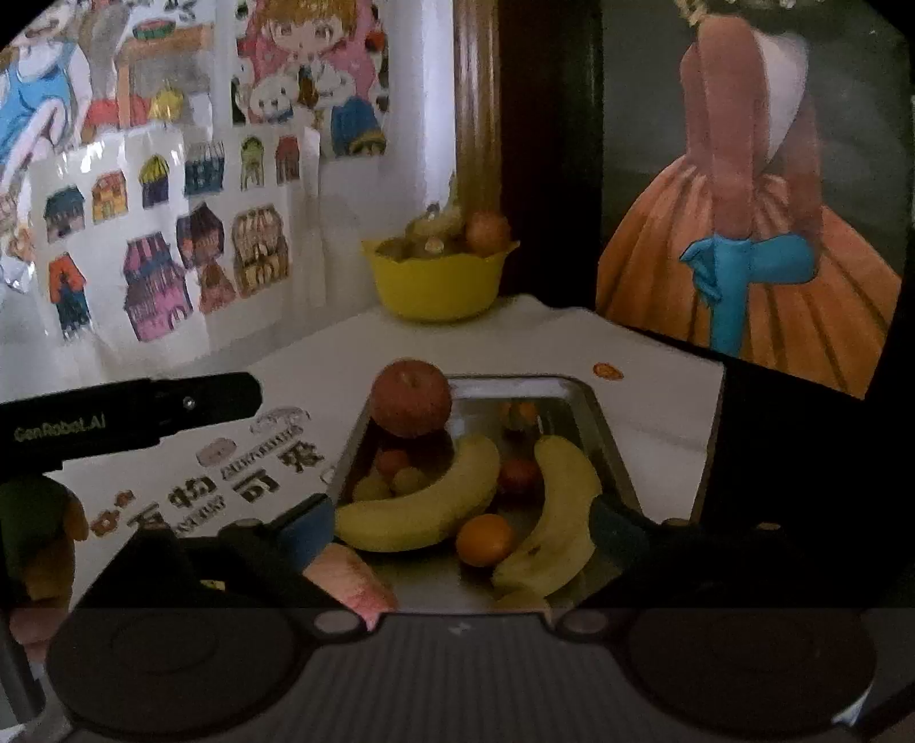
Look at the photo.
Question: check: width of the darker red apple at (411, 395) < 50 millimeters?
Answer: nope

Question: What gripper opening do I need for the small orange fruit at (484, 543)? No need to be exact. Answer in a sentence.
Answer: Edge to edge, the small orange fruit at (484, 543) spans 33 millimeters.

Question: camera to the metal tray distance pls
No need to be exact. Answer in a sentence.
Answer: As far as I can tell, the metal tray is 231 millimeters from the camera.

